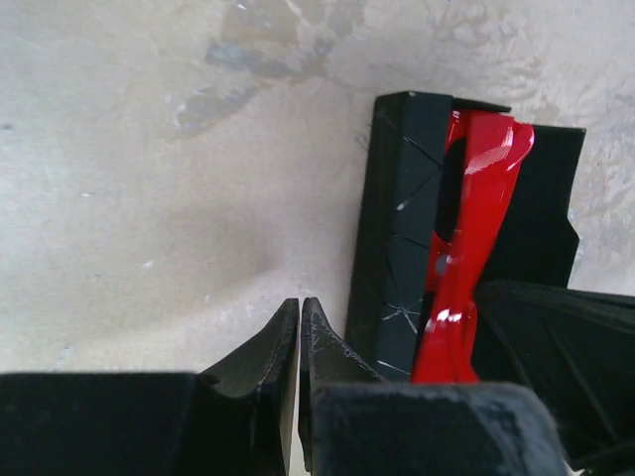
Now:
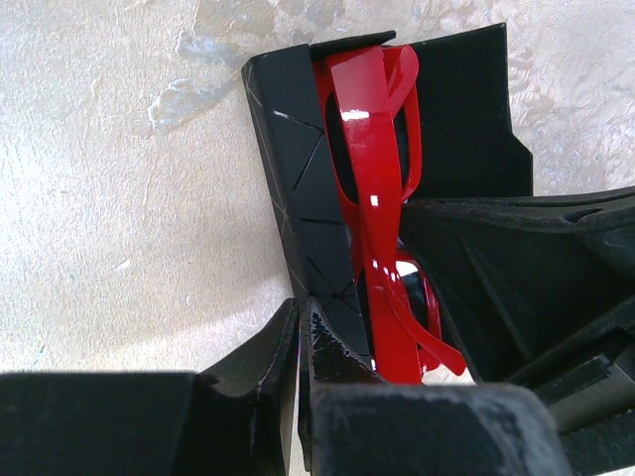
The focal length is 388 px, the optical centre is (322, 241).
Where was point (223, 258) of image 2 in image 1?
[242, 258]
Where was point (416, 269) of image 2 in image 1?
moved
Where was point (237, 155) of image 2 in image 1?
[258, 159]
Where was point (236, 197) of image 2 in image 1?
[256, 200]
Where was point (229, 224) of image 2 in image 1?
[249, 226]
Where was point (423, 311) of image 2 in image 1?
moved
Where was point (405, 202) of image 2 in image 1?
moved
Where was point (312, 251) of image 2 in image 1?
moved
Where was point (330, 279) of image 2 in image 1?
moved
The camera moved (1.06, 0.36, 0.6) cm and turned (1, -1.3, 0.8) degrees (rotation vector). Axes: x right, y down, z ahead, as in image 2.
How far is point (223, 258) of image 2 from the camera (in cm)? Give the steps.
Match in image 1: (242, 258)
Lens distortion: small
With the camera's turn undone = (242, 258) rotated by (-1, 1.3, -0.8) degrees = (251, 266)
Disparity in x = 251 - 223 = 28 px
Pixels from centre = 251 - 322 = -71 px
Depth = (focal length * move right - pixels from centre * move ahead) / disparity = (388 * 1.06 - (-71) * 0.6) / 28 = (411.28 - (-42.6)) / 28 = 453.88 / 28 = 16.2 cm
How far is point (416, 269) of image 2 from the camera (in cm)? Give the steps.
Match in image 1: it moved, so can't triangulate
Depth by eye: about 16.2 cm
